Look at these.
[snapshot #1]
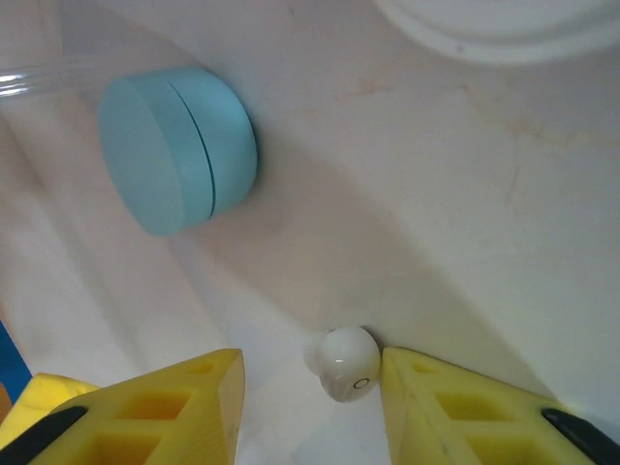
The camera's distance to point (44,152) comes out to 43 cm.
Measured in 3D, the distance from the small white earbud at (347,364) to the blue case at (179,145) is 6 cm.
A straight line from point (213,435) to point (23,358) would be 61 cm long.
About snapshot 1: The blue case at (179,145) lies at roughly 8 cm from the camera.
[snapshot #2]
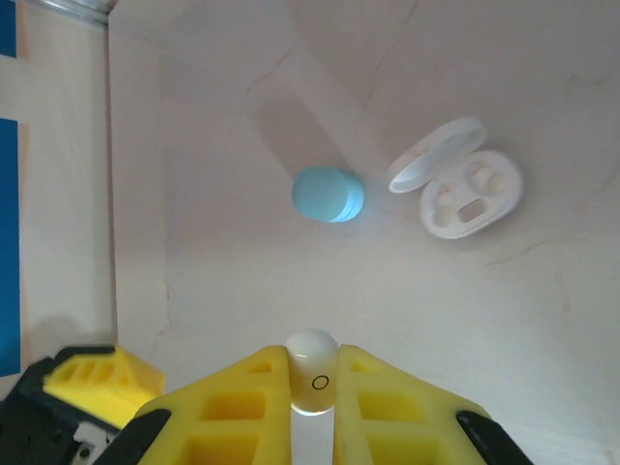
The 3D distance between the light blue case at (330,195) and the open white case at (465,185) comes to 10 cm.
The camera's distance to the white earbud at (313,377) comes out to 9 cm.
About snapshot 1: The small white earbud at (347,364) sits 9 cm from the camera.
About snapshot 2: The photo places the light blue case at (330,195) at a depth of 28 cm.
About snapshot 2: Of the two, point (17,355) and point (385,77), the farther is point (17,355).
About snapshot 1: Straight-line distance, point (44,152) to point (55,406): 36 cm.
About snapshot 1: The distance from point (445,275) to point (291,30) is 5 cm.
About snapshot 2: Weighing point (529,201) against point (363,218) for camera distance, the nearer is point (529,201).
